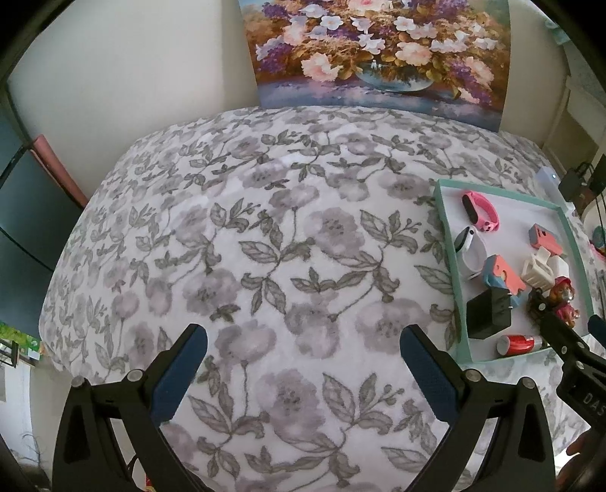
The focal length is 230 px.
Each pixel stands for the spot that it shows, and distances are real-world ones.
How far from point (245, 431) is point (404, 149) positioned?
45.5cm

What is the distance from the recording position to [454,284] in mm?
213

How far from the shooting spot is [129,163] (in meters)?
0.495

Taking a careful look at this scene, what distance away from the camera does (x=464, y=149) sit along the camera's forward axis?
32.7cm

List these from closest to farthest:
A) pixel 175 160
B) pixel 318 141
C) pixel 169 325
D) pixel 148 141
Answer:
pixel 169 325 → pixel 318 141 → pixel 175 160 → pixel 148 141

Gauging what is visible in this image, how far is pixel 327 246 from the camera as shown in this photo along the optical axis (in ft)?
0.885

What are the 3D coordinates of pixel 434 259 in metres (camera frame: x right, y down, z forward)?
(0.155, 0.000, 0.242)

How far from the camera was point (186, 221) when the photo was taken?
1.066 feet

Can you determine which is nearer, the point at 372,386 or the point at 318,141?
the point at 372,386

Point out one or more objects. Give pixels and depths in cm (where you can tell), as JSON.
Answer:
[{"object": "teal-rimmed tray", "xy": [517, 221]}, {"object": "bedspread", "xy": [246, 246], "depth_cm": 28.6}]

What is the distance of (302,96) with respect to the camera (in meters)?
0.436

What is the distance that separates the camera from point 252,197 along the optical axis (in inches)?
12.84

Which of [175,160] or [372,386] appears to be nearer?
[372,386]

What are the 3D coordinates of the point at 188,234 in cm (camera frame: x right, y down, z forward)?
(-16.7, -3.7, 31.1)

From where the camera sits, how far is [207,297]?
259 millimetres

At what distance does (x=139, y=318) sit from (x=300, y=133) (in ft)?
1.353

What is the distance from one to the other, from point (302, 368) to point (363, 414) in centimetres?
7.6

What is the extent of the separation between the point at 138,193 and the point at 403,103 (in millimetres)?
615
